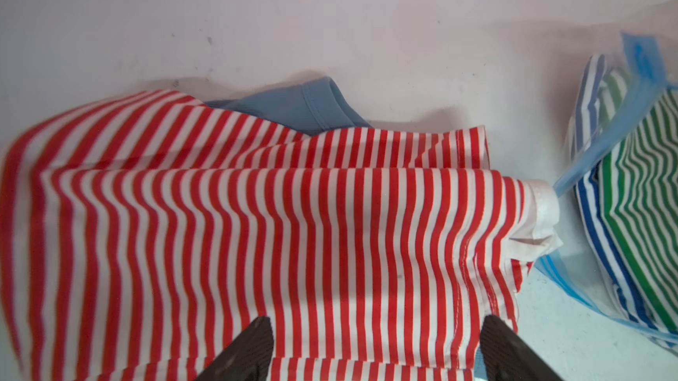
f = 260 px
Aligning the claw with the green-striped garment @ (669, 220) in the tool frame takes 9.2 in right and 1.1 in down.
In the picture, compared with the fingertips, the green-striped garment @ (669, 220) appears higher.
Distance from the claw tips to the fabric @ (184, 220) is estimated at 5.2 in.
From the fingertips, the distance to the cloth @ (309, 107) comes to 5.5 in.
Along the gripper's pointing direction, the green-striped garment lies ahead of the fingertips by 4.3 in.
